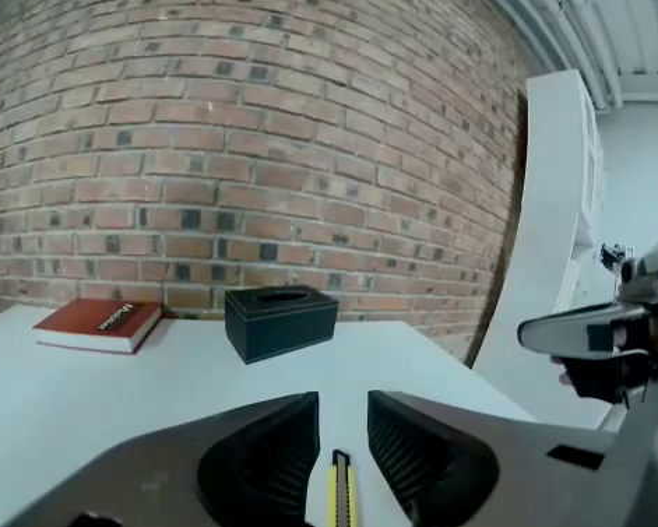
[request] What's the camera depth reading for point <197, 238> in centimetres? Reply in plain English.
[reply] It's about 42.4 centimeters away.
[request] Okay, point <358, 355> versus point <479, 227>: which one's closer to the camera? Reply in plain English.
[reply] Point <358, 355> is nearer.
[request] Guess how far point <206, 320> is from the lens. [centimetres] Reply in plain English.
[reply] The camera is 45.5 centimeters from point <206, 320>.
[request] For this photo, is point <451, 207> or point <280, 364> closer to the camera? Reply in plain English.
[reply] point <280, 364>
[request] Can you tell how far point <326, 397> is from the camera in centimetres? Reply in plain English.
[reply] I'd say 27.5 centimeters.
